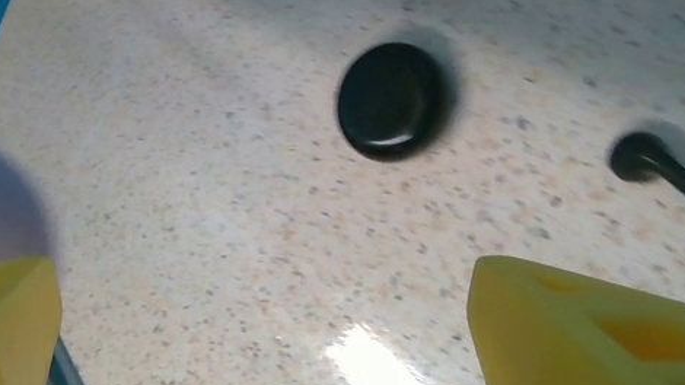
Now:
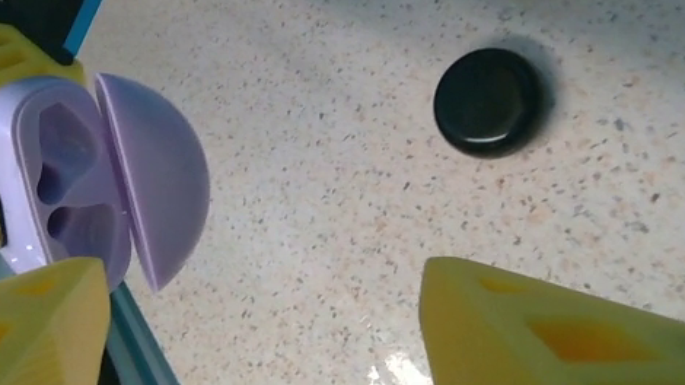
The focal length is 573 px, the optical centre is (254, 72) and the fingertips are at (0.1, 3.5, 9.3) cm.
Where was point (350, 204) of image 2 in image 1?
[258, 211]
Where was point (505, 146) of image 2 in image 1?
[407, 148]
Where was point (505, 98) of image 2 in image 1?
[407, 96]
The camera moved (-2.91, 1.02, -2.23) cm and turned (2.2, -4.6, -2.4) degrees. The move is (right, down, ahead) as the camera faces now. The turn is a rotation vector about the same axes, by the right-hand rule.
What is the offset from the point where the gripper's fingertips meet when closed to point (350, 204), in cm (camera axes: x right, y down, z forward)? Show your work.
Same point in image 1: (258, 211)
Lens distortion: small
Without the rotation = (258, 211) rotated by (-2.2, 4.6, 2.4) degrees = (298, 236)
Shift in x = 298 − 350 = -52 px
Pixels from centre = 298 − 254 = 44 px
Depth = (focal length × move right − pixels from centre × move ahead) ÷ shift = (573 × (-2.91) − 44 × (-2.23)) ÷ (-52) = (-1667.43 − (-98.12)) ÷ (-52) = -1569.31 ÷ (-52) = 30.2 cm
Right of the camera = (x − centre x) × depth ÷ focal length = (350 − 254) × 30.2 ÷ 573 = 5.1 cm
Down from the camera = (y − centre y) × depth ÷ focal length = (204 − 72) × 30.2 ÷ 573 = 7.0 cm
Offset = (right, down, depth) − fingertips = (5.1, 7.0, 30.2) − (0.1, 3.5, 9.3) = (5.0, 3.5, 20.9) cm
Between the fingers? no
